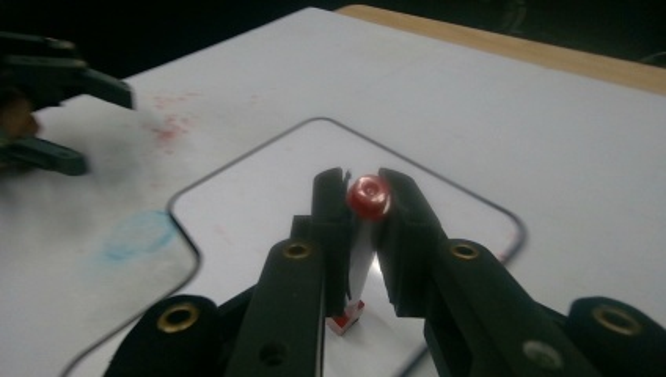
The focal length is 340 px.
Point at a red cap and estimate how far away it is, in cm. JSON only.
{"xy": [368, 197], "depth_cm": 8.8}
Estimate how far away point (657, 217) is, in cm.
20.3
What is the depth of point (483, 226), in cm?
20.8
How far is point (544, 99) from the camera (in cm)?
30.4
